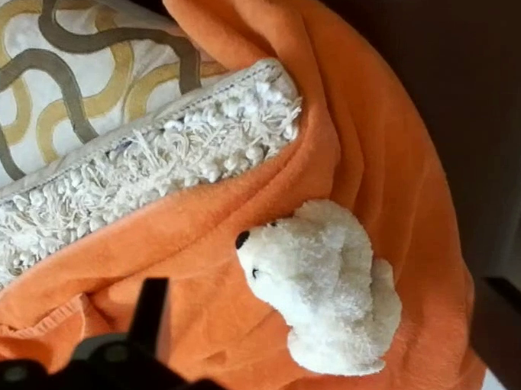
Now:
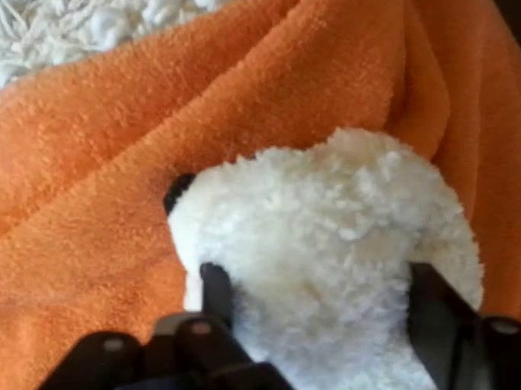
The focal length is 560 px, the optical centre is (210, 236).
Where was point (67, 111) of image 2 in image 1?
[196, 208]
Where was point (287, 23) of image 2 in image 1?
[286, 169]
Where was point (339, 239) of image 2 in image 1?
[316, 258]
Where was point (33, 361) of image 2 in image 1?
[181, 300]
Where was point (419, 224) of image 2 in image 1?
[344, 246]
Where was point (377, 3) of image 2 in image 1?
[324, 150]
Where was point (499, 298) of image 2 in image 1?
[397, 238]
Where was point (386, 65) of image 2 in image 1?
[330, 170]
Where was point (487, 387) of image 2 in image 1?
on the gripper
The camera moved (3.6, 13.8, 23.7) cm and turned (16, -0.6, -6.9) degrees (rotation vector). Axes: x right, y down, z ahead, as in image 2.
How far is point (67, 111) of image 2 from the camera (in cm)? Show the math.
In image 1: (196, 208)
Lens distortion: small
With the camera's turn undone = (196, 208) rotated by (-16, 0.6, 6.9) degrees = (196, 365)
Shift in y = 365 - 111 = 254 px
Pixels from centre = 365 - 236 = 129 px
Depth = (focal length * move down - pixels from centre * move ahead) / shift = (560 * 13.8 - 129 * 23.7) / 254 = (7728 - 3057.3) / 254 = 4670.7 / 254 = 18.4 cm
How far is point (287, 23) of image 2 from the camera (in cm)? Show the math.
In image 1: (286, 169)
Lens distortion: small
With the camera's turn undone = (286, 169) rotated by (-16, 0.6, 6.9) degrees = (291, 336)
Shift in y = 336 - 23 = 313 px
Pixels from centre = 336 - 236 = 100 px
Depth = (focal length * move down - pixels from centre * move ahead) / shift = (560 * 13.8 - 100 * 23.7) / 313 = (7728 - 2370) / 313 = 5358 / 313 = 17.1 cm
